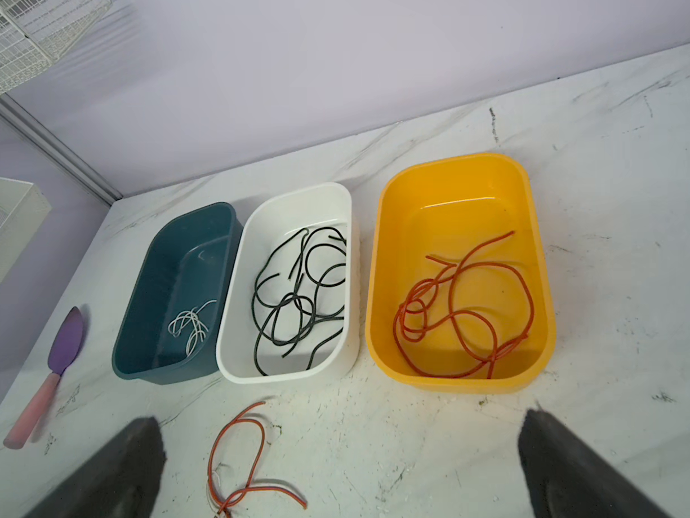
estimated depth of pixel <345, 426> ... 0.409 m
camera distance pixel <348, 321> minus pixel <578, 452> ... 0.309 m
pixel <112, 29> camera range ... 0.562 m
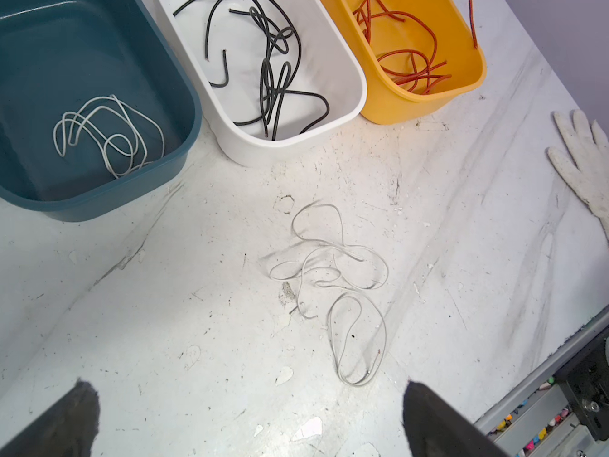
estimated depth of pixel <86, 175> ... 0.249 m
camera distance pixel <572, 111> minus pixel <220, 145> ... 0.271 m
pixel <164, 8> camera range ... 0.257 m
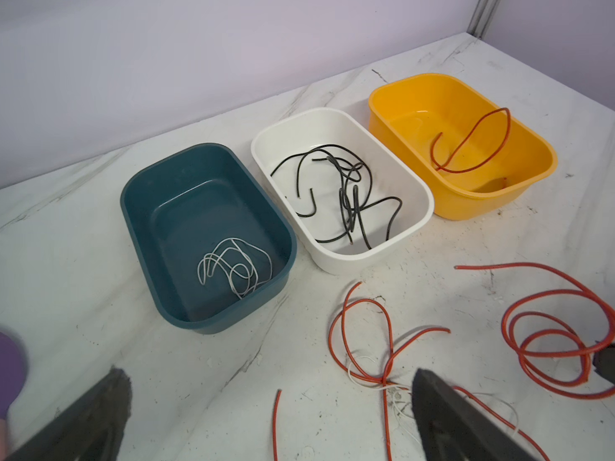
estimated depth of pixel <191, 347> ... 0.313 m
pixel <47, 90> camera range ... 0.406 m
